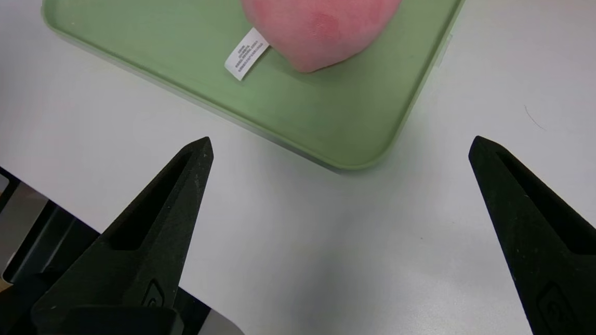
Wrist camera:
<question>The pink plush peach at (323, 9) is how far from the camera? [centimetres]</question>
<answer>about 21.8 cm</answer>
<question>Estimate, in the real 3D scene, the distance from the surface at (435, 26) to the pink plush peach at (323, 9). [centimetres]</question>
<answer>about 10.8 cm</answer>
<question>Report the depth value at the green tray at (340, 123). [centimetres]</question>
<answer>about 27.1 cm</answer>
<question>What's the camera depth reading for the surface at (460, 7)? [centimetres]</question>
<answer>about 26.3 cm</answer>
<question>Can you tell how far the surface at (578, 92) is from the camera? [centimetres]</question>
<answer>about 23.9 cm</answer>
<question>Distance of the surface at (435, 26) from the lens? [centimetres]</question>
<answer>about 26.8 cm</answer>
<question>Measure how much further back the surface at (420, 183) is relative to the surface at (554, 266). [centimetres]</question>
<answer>about 18.0 cm</answer>
